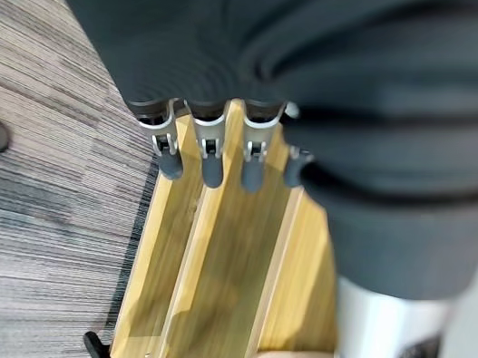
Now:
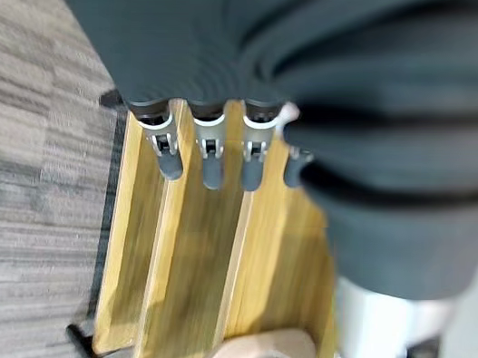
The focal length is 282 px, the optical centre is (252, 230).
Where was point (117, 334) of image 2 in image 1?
[133, 347]
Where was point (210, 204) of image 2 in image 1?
[246, 213]
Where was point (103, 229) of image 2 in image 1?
[133, 238]
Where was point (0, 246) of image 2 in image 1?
[34, 245]
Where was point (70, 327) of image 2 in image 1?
[88, 335]
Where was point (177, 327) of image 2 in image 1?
[199, 341]
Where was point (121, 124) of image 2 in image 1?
hidden
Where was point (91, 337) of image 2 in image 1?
[108, 347]
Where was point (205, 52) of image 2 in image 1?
on the gripper
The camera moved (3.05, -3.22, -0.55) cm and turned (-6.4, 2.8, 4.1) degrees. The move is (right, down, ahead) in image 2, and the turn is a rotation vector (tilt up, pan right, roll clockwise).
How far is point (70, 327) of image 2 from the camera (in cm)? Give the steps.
Same point in image 1: (88, 335)
Lens distortion: small
With the camera's turn undone = (88, 335) rotated by (6.4, -2.8, -4.1) degrees = (82, 315)
Parallax in x = 82 - 70 = 12 px
Pixels from centre = 82 - 252 = -170 px
Depth = (focal length * move right - pixels from centre * move ahead) / parallax = (282 * 3.05 - (-170) * (-0.55)) / 12 = (860.1 - 93.5) / 12 = 766.6 / 12 = 63.9 cm
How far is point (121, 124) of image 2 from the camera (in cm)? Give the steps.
Same point in image 1: hidden, so can't triangulate
Depth: about 64.1 cm
